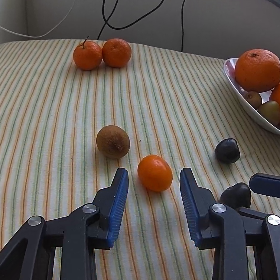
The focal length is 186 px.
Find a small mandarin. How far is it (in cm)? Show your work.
Location: (154, 172)
Edges: (145, 156), (163, 191)
Apparent size = √((163 - 145)² + (191 - 156)²) = 39 px
Actual size ≈ 2.8 cm
Depth = focal length × actual size / apparent size = 186 × 2.8 / 39 = 13.4 cm
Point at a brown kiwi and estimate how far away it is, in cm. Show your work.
Location: (114, 142)
Edges: (100, 129), (125, 154)
Apparent size = √((125 - 100)² + (154 - 129)²) = 35 px
Actual size ≈ 2.7 cm
Depth = focal length × actual size / apparent size = 186 × 2.7 / 35 = 14.3 cm
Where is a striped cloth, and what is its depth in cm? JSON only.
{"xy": [6, 105], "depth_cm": 14.9}
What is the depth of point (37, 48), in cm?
22.9
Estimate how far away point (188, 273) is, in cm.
9.3
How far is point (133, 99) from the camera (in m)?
0.20
